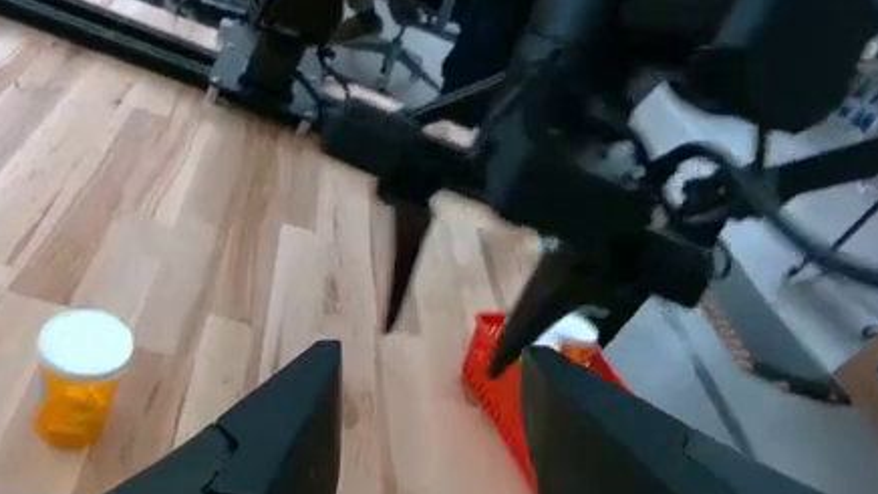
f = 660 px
**Question:** Lateral offset direction of the round white cap at x=83, y=339 relative to the TCP: left or right?
(1) left
(2) right
**Answer:** 1

**Question:** Along the gripper's pointing direction, how far is the fingertip plane from the round white cap at x=83, y=339?
(1) 20.1cm
(2) 34.1cm
**Answer:** 1

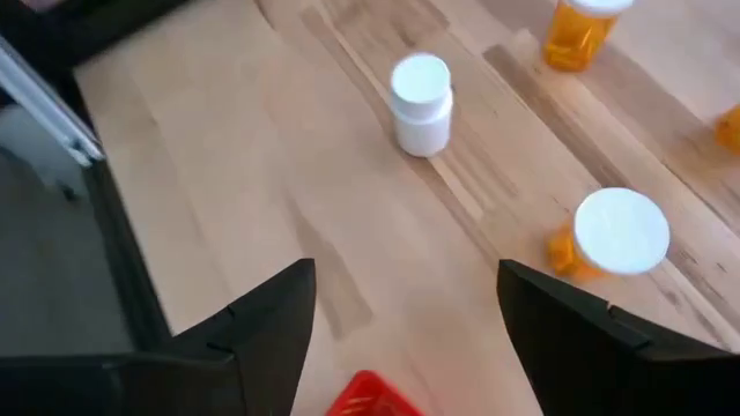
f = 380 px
**Question:** Lateral offset direction of the orange pill bottle at x=584, y=17 relative to the TCP: left or right?
(1) left
(2) right
**Answer:** 2

**Question:** Along the gripper's pointing direction, how far is the fingertip plane from the white cap at x=620, y=223?
(1) 14.6cm
(2) 8.0cm
**Answer:** 2

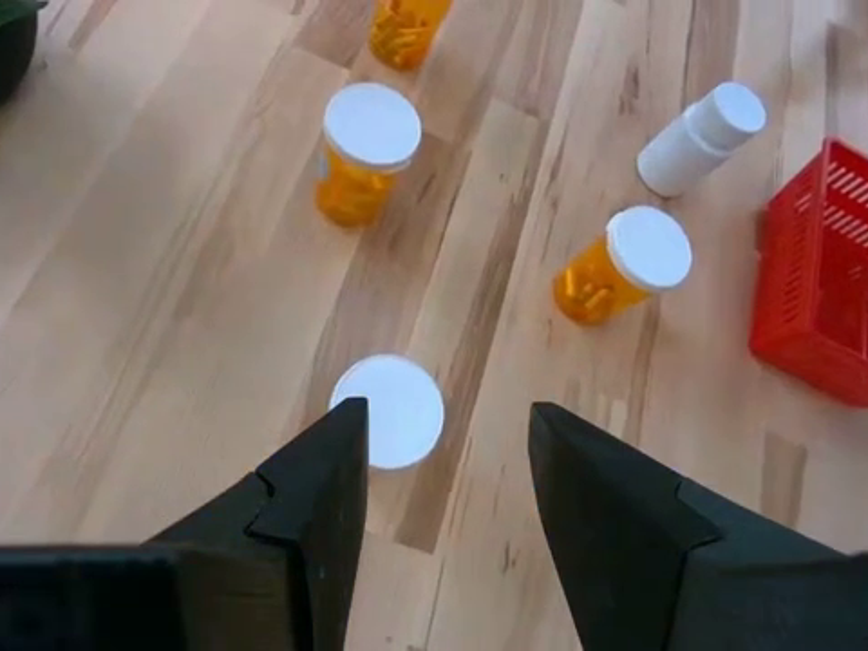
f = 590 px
**Question:** Lateral offset direction of the basket at x=863, y=295 relative to the TCP: left or right?
(1) right
(2) left
**Answer:** 1

**Question:** Along the gripper's pointing direction, how far is the fingertip plane from the basket at x=863, y=295?
(1) 90.4cm
(2) 158.0cm
(3) 29.5cm
(4) 51.7cm
**Answer:** 3

